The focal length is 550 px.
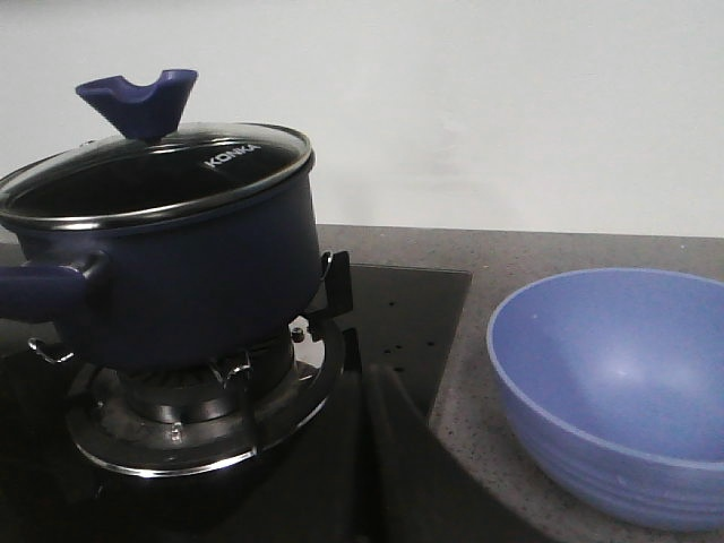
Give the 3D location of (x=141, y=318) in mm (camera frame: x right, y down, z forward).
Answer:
(-106, 28, 263)

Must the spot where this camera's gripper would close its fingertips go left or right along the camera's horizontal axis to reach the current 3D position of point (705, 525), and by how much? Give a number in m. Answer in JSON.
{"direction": "right", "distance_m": 0.129}

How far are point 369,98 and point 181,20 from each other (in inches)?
7.87

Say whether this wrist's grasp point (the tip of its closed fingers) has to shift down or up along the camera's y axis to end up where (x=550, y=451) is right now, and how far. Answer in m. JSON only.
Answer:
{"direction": "down", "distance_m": 0.046}

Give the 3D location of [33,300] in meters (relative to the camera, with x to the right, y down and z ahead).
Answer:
(-0.130, 0.016, 0.218)

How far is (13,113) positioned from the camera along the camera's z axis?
629mm

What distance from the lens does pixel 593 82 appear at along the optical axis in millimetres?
494

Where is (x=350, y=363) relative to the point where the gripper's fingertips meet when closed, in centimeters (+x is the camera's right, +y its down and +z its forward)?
(-1.2, 3.8, 25.4)

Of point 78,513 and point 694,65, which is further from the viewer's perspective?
point 694,65

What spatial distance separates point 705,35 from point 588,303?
295mm

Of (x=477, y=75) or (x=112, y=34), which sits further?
(x=112, y=34)

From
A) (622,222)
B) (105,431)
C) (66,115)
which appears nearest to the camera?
(105,431)

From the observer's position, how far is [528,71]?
501 mm

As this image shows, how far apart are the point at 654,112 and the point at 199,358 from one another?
1.441 ft

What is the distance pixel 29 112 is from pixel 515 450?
0.620 m

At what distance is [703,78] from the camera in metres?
0.476

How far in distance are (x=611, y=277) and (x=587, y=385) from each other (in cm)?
6.4

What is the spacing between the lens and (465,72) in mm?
513

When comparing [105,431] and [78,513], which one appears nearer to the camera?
[78,513]

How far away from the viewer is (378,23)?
511mm

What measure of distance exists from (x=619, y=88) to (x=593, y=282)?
25.5 cm

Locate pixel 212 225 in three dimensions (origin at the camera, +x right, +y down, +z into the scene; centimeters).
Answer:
(-7.1, -1.6, 25.4)

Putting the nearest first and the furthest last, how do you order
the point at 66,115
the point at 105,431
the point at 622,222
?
the point at 105,431 → the point at 622,222 → the point at 66,115

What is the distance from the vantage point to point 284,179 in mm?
278

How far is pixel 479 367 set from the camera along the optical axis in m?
0.369

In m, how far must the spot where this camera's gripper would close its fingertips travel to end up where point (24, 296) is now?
0.164

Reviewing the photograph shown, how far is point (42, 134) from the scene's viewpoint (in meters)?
0.633
